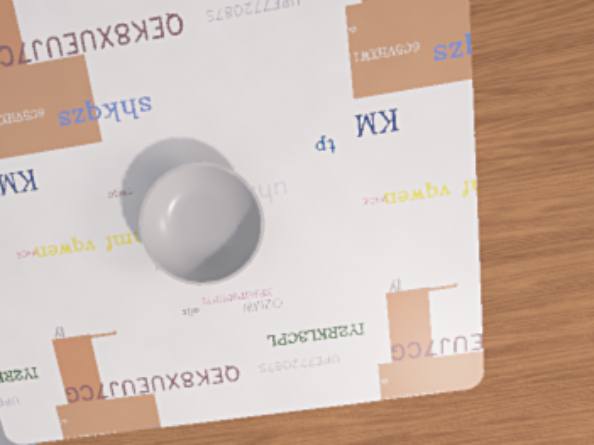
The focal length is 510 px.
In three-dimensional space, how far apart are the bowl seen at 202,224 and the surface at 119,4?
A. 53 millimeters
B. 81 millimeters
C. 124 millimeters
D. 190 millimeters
D
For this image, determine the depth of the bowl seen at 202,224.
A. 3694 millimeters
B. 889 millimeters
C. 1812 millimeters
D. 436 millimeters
D
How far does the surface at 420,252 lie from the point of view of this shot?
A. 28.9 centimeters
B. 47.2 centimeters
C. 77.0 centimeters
B
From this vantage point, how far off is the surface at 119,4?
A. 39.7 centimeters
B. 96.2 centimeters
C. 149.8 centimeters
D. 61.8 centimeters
A
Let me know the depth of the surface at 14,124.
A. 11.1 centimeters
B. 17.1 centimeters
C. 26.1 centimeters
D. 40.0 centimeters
D
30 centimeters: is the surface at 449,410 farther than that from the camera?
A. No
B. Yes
B
